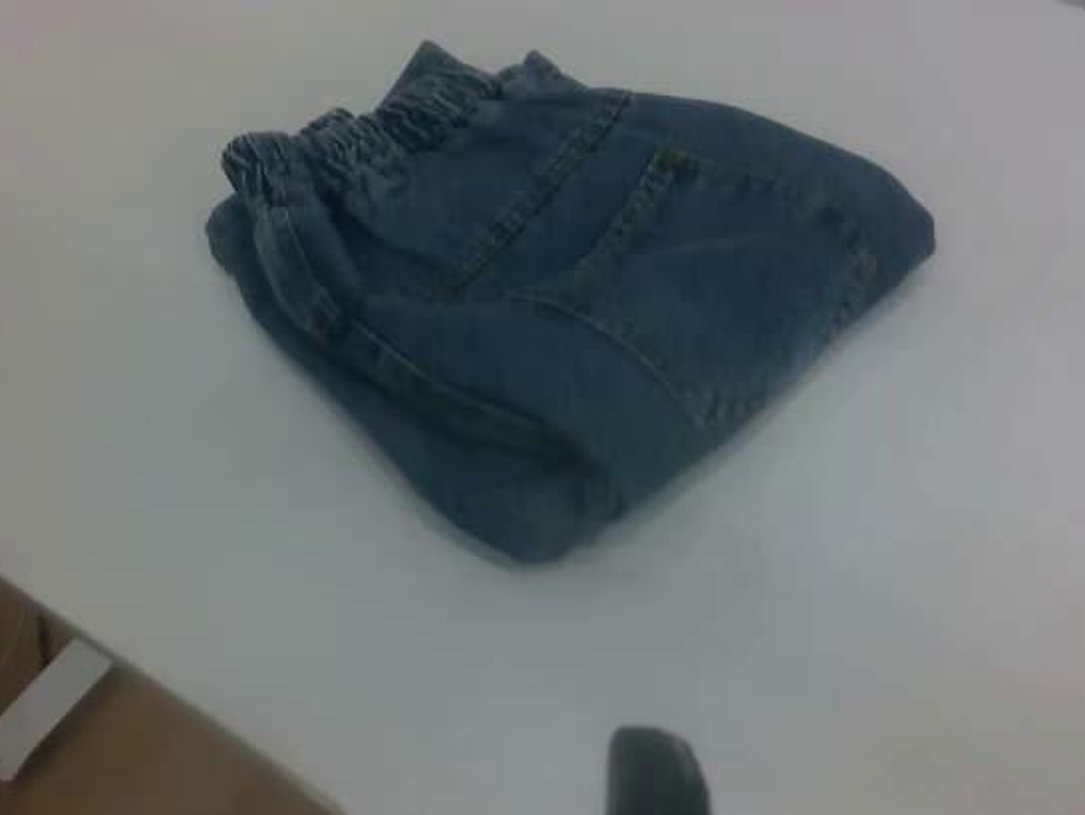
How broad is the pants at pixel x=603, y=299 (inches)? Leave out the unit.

8.6

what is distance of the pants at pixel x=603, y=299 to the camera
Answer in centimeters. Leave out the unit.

49.7

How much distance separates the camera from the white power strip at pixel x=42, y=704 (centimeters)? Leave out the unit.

149.9

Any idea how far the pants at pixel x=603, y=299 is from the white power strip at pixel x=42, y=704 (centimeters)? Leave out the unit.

120.2

